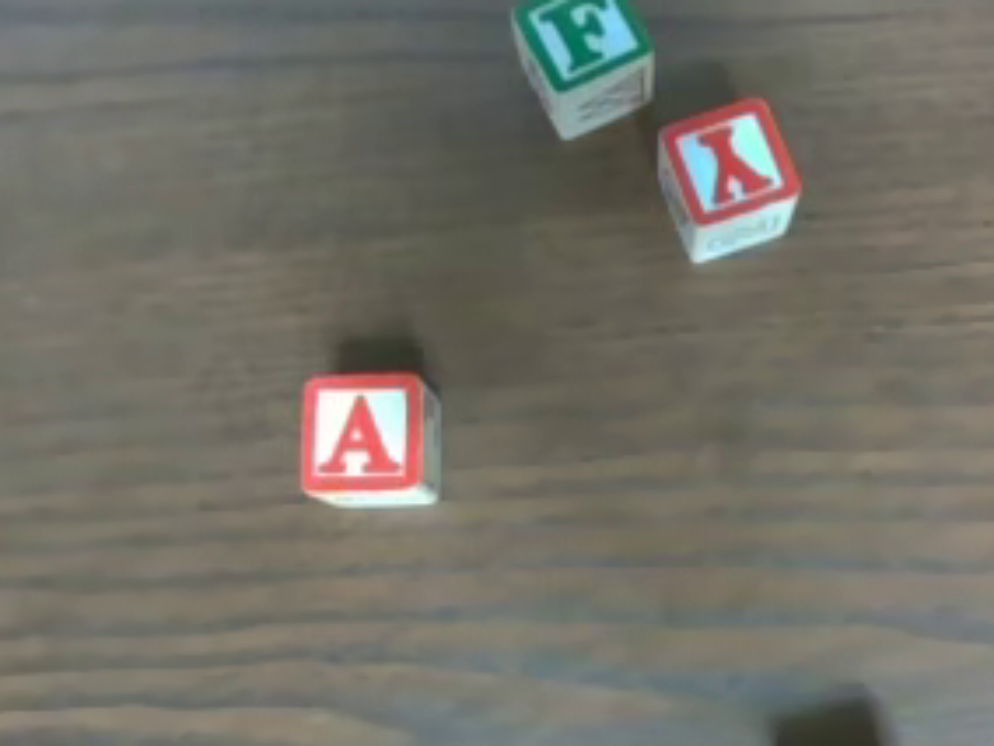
straight-line distance the red-lettered cube located at (372, 446) to the green-faced cube located at (582, 33):
4.9 in
the green-faced cube located at (582, 33) distance from lens:
12.1 in
width of the red-lettered cube located at (372, 446) in scene:
1.3 in
measured depth of the red-lettered cube located at (372, 446):
11.3 in
